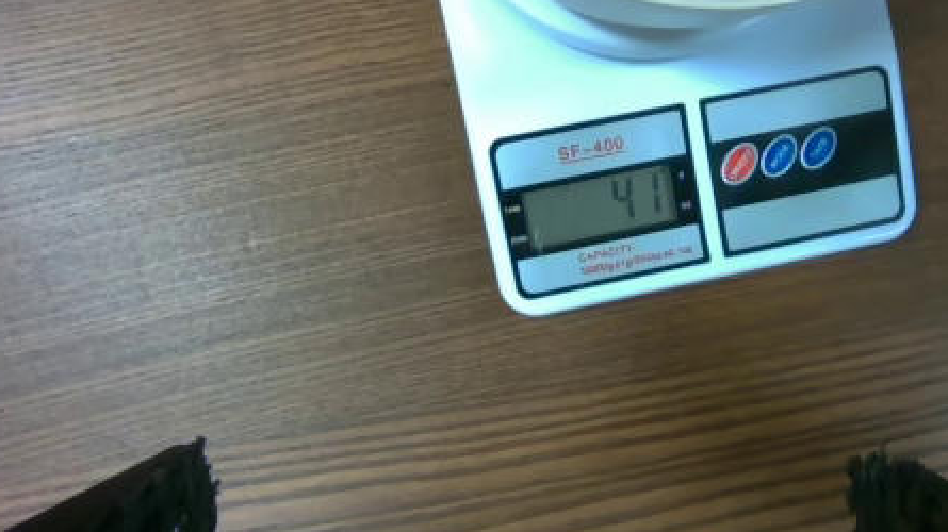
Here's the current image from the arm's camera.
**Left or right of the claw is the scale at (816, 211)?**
right

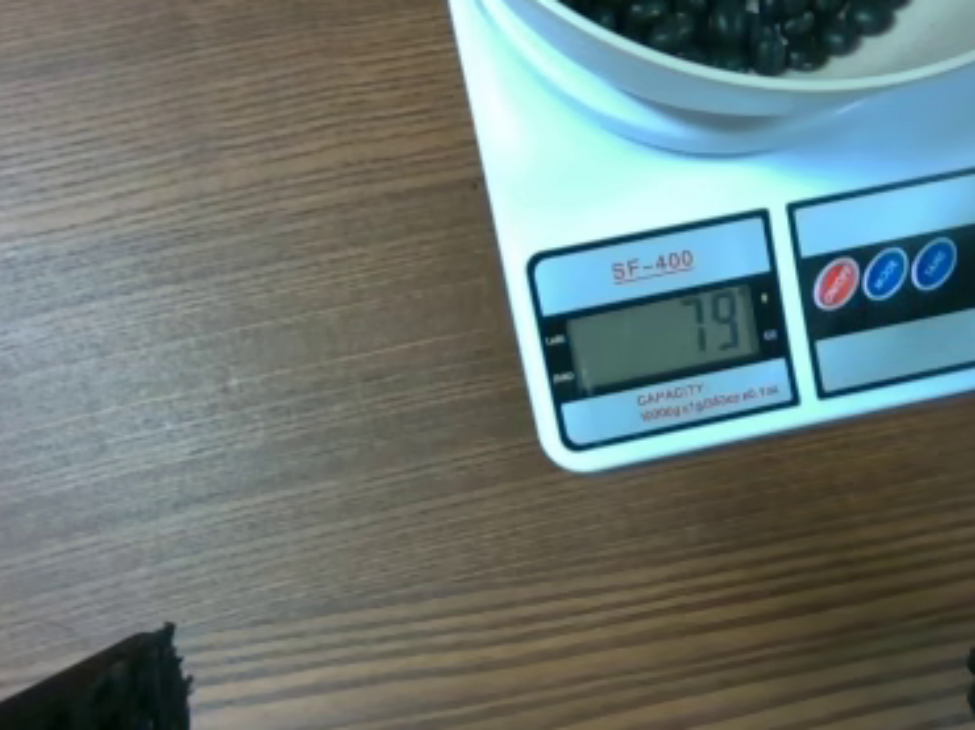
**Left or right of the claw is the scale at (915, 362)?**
right

